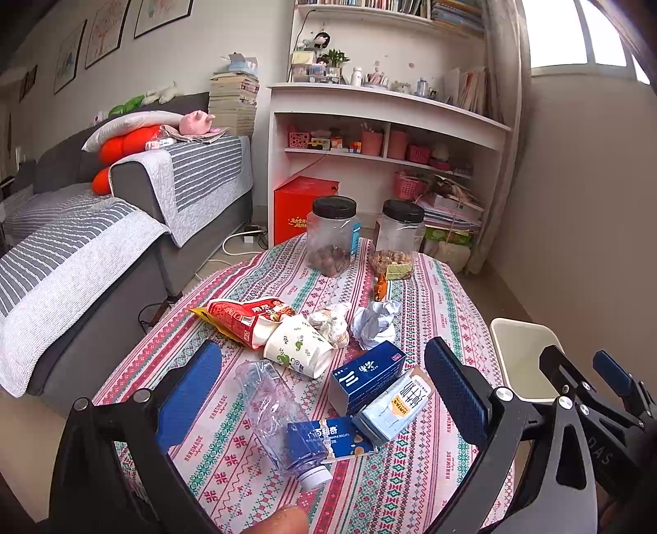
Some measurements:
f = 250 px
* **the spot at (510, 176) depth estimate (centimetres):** 81.4
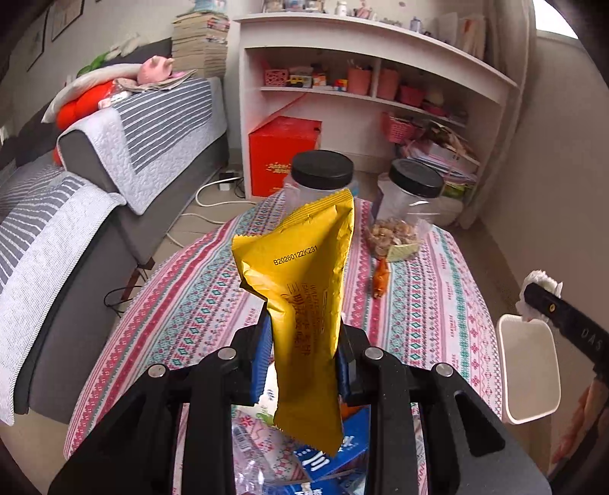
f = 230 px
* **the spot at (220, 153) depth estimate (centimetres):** 105.9
